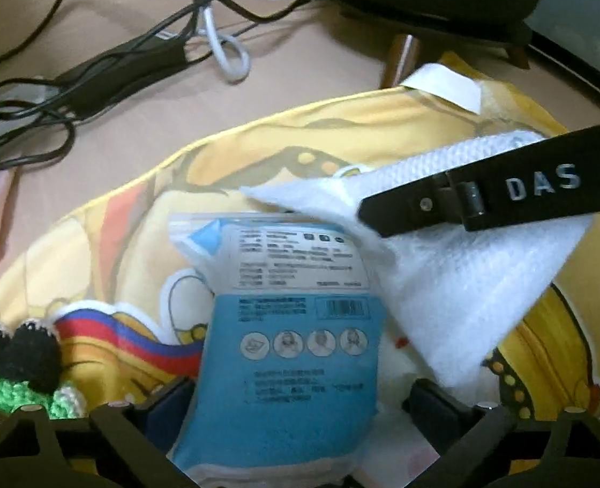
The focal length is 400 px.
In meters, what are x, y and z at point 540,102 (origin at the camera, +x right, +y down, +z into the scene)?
(0.233, -0.145, 0.326)

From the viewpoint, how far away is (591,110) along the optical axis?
334 millimetres

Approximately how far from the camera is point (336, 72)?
1.085ft

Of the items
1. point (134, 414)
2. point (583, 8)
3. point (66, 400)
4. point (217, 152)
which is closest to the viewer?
point (134, 414)

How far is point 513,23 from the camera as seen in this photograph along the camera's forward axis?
26.0 cm

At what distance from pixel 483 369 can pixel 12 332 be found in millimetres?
236

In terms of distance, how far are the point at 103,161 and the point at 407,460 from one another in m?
0.263

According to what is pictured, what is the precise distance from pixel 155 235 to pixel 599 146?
201 millimetres

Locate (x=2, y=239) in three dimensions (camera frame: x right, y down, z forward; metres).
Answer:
(-0.198, -0.009, 0.215)

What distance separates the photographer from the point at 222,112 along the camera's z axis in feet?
0.953

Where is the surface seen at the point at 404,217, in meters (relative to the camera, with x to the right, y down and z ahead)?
(0.040, -0.010, 0.151)

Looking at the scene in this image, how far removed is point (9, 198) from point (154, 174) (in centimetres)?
12.3

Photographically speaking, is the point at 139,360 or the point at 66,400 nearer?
the point at 66,400

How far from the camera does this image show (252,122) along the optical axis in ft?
0.872

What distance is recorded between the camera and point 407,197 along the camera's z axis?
0.146m

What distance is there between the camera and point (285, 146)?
253 millimetres

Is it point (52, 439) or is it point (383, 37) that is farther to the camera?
point (383, 37)

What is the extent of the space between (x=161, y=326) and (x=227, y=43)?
0.302 m

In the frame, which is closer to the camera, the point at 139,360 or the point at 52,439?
the point at 52,439

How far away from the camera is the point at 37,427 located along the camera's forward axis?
7.1cm

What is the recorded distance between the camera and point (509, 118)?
291 millimetres

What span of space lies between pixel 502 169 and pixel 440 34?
9.12 inches

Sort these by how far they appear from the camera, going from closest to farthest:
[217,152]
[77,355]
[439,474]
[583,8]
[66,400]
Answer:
[439,474] → [66,400] → [77,355] → [217,152] → [583,8]
